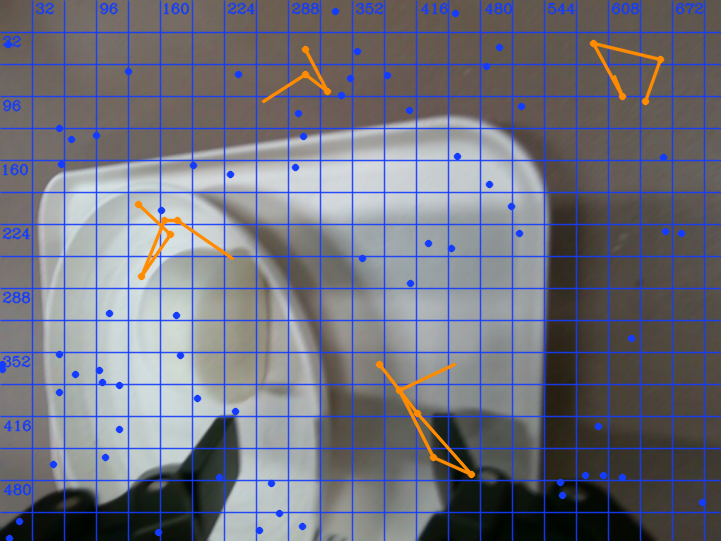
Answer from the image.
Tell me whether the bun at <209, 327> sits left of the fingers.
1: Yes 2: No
1

